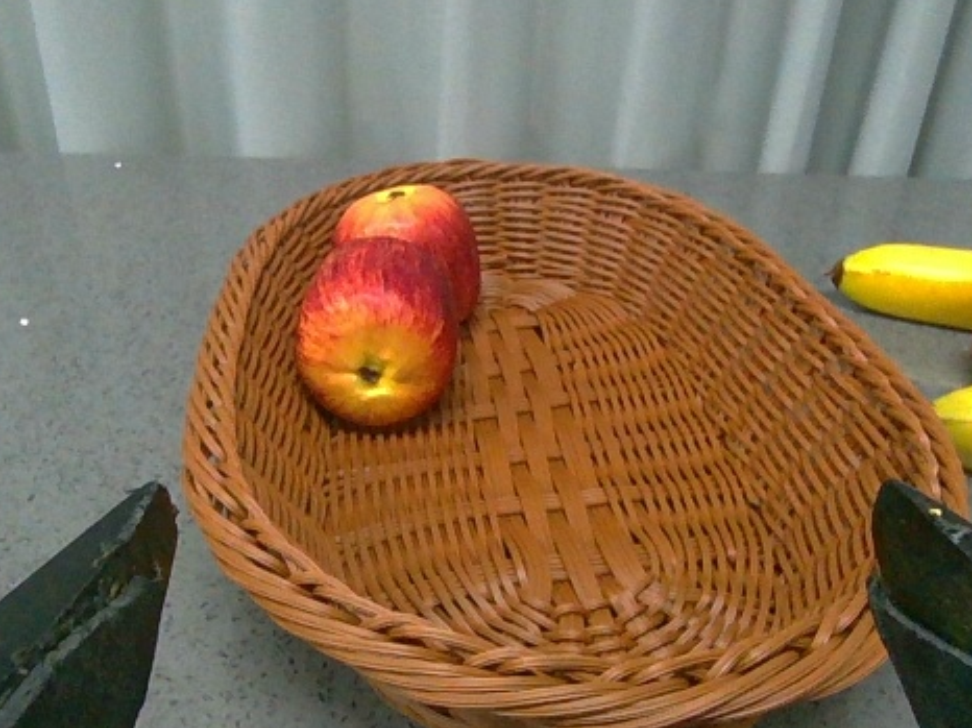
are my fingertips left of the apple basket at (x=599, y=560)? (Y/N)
Y
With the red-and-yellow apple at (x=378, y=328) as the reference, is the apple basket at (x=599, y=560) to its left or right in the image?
right
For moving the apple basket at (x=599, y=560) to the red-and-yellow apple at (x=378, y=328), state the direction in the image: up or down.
up
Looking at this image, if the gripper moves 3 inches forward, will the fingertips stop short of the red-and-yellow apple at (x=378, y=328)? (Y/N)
Y
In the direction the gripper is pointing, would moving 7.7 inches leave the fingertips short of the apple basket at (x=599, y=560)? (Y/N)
N
